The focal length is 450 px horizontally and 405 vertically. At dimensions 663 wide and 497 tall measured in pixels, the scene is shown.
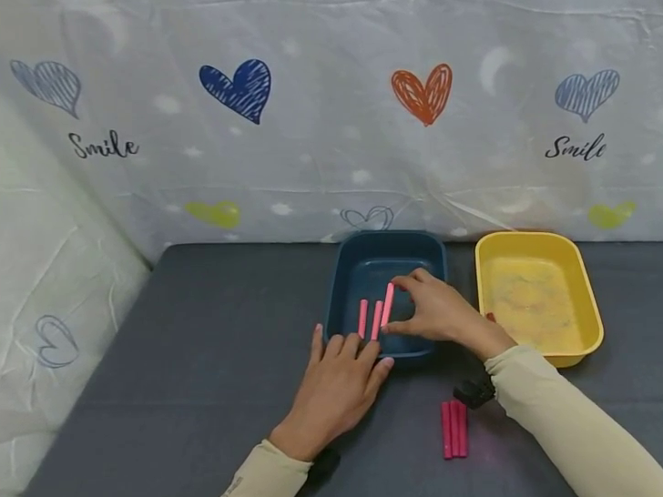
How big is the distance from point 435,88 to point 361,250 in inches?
12.92

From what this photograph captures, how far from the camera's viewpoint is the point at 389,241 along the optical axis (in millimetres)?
760

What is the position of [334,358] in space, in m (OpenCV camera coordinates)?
(0.004, 0.145, 0.551)

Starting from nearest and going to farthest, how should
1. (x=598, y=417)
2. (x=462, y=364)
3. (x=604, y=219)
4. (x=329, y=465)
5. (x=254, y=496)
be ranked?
(x=598, y=417)
(x=254, y=496)
(x=329, y=465)
(x=462, y=364)
(x=604, y=219)

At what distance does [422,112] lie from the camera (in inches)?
21.00

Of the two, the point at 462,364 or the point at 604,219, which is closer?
the point at 462,364

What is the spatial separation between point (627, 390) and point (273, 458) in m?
0.45

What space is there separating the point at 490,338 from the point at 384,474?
0.21m

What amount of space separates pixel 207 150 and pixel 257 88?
0.14 metres

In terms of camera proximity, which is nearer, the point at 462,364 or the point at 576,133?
the point at 576,133

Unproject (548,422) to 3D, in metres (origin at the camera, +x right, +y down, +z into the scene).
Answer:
(0.216, 0.198, 0.417)

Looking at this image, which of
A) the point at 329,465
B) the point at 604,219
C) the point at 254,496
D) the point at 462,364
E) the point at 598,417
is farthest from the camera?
the point at 604,219

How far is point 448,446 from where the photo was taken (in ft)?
1.69

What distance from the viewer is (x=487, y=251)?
0.71 meters

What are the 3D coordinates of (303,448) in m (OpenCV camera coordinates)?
(-0.026, 0.219, 0.466)

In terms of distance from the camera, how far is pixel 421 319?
53.1 centimetres

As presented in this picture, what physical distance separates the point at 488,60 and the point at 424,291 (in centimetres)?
30.9

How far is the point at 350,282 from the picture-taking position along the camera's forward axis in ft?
2.34

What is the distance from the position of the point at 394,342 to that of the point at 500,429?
0.651 ft

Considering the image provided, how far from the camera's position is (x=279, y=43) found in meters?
0.50

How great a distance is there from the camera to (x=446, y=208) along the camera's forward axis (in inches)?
25.89

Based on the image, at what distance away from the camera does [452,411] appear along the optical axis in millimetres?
540
